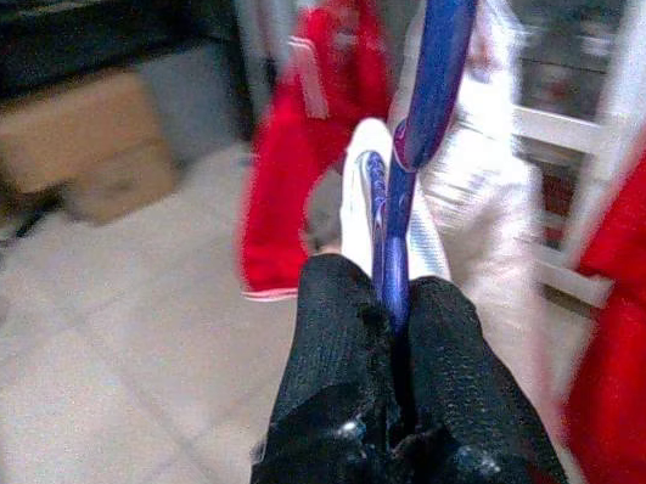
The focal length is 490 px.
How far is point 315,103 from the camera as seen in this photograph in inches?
17.01

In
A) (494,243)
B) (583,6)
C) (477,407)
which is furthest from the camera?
(583,6)

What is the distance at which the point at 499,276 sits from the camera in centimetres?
40.3

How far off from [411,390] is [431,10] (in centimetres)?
5.1

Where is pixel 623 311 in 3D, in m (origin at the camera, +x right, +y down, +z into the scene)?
(0.333, 0.078, 0.527)

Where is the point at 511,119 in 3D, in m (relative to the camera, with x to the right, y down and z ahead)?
(0.142, -0.093, 0.365)

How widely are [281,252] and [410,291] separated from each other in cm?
37.8

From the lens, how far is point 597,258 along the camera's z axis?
0.526m

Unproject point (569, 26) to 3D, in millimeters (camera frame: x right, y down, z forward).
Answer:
(458, -402, 886)

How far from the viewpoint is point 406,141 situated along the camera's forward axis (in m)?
0.071

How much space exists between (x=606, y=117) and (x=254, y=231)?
77.6 cm

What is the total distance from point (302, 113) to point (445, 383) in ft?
1.258

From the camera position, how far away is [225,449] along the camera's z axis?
96.4 cm

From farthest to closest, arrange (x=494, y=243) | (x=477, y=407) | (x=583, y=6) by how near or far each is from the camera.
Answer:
(x=583, y=6)
(x=494, y=243)
(x=477, y=407)

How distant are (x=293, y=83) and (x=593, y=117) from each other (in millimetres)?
768

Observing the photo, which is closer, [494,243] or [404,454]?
[404,454]

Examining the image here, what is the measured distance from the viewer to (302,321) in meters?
0.075

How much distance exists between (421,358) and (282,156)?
0.370 meters

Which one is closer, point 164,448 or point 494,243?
point 494,243

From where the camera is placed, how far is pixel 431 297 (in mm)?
81

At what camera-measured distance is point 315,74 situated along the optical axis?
1.409 feet

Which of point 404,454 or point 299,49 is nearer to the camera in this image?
point 404,454

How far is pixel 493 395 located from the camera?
0.061 meters
